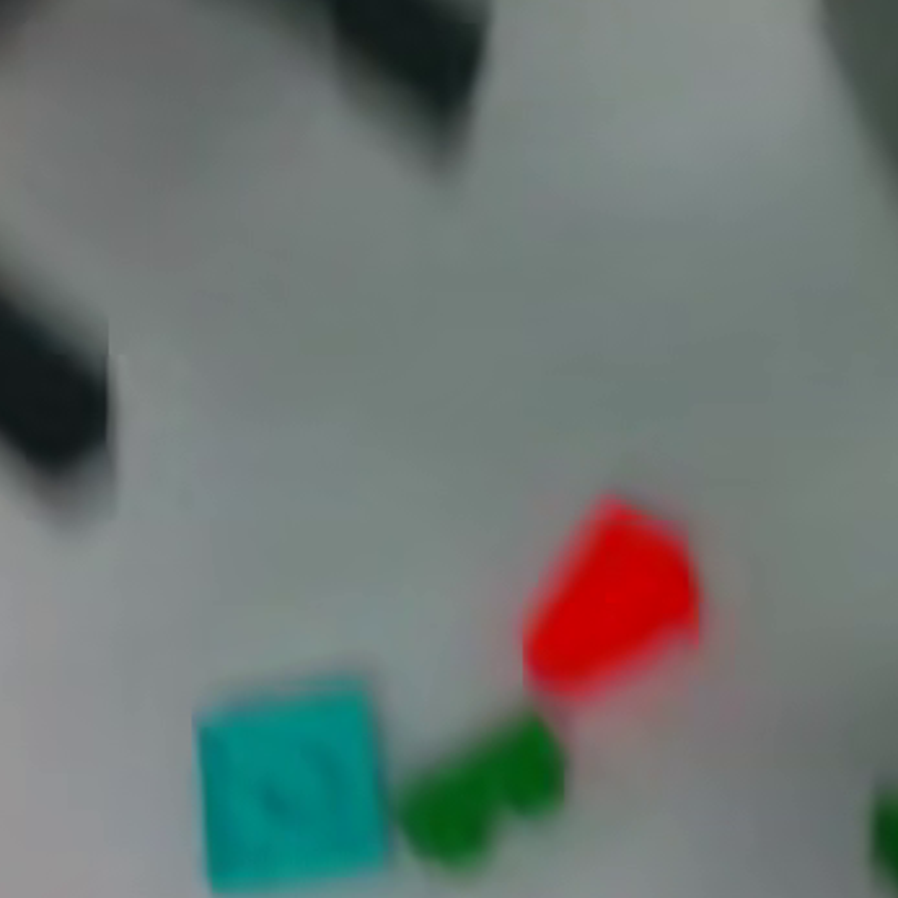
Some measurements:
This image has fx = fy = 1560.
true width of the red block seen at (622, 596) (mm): 24
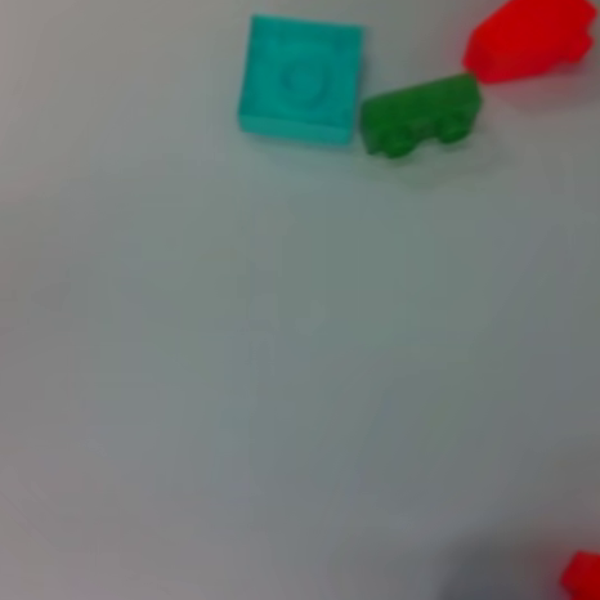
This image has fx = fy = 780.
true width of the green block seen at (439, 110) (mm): 15
